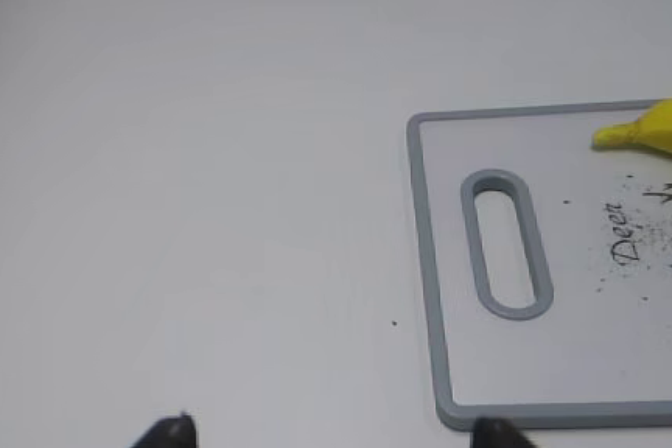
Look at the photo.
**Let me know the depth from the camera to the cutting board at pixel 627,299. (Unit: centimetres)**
40.7 centimetres

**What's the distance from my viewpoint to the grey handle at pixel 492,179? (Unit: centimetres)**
47.0 centimetres

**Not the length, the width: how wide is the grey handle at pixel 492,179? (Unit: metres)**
0.040 metres

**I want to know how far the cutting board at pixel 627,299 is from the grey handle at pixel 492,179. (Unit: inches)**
4.4 inches

